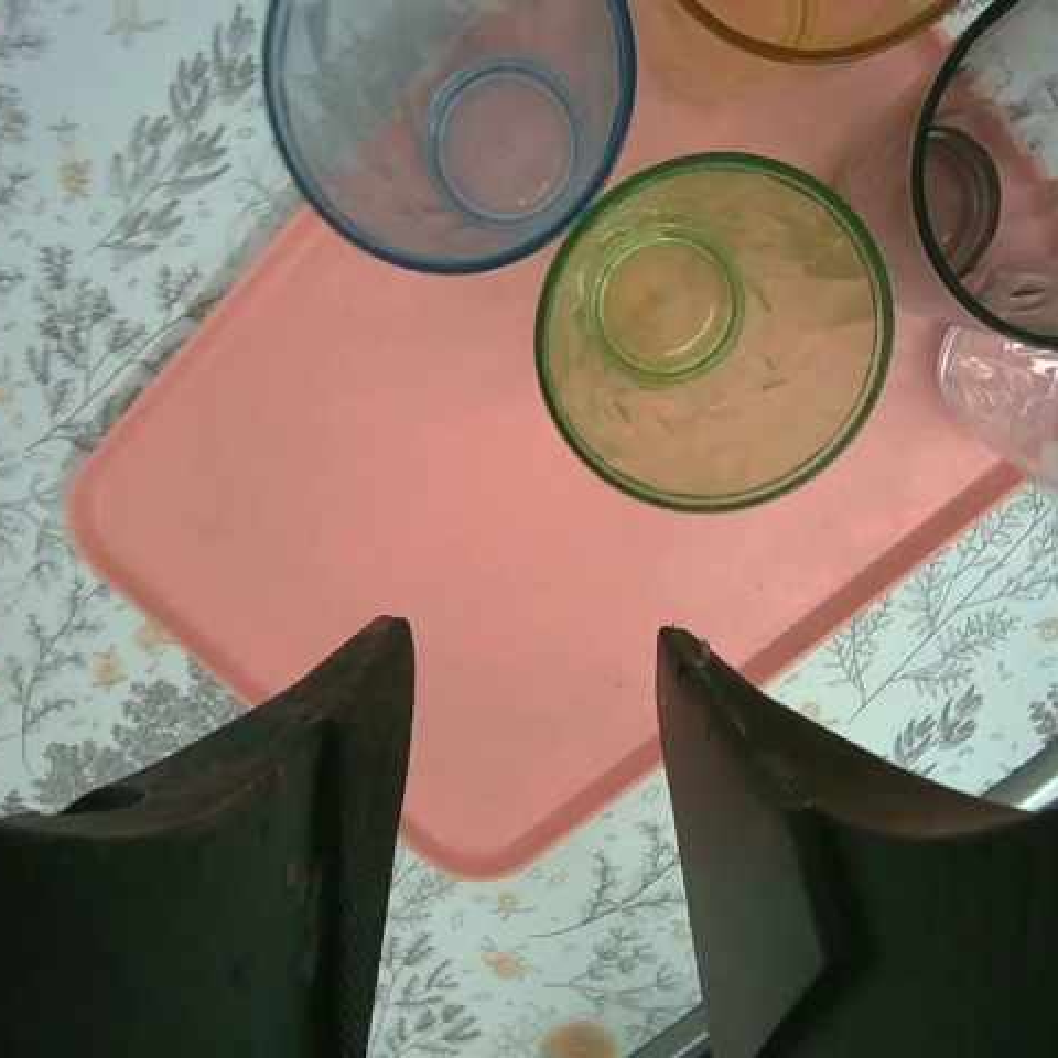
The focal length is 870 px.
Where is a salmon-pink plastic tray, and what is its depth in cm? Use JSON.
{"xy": [344, 457], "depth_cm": 36.2}
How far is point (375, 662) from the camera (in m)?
0.12
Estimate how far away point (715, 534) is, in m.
0.36
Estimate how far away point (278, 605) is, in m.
0.39
